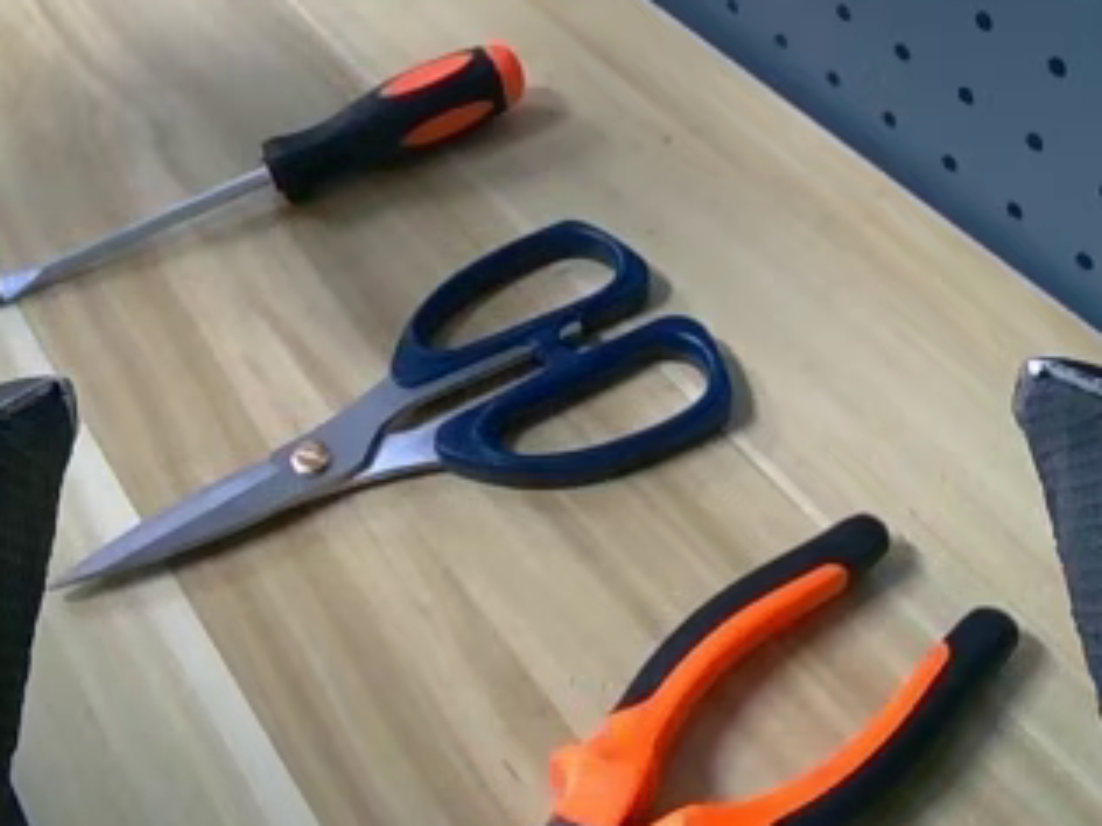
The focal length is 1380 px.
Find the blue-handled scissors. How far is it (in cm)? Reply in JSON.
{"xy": [564, 365], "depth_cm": 36.3}
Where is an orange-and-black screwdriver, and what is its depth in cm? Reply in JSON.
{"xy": [432, 103], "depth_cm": 42.6}
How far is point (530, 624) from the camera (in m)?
0.315
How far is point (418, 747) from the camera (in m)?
0.297
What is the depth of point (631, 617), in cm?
31.4
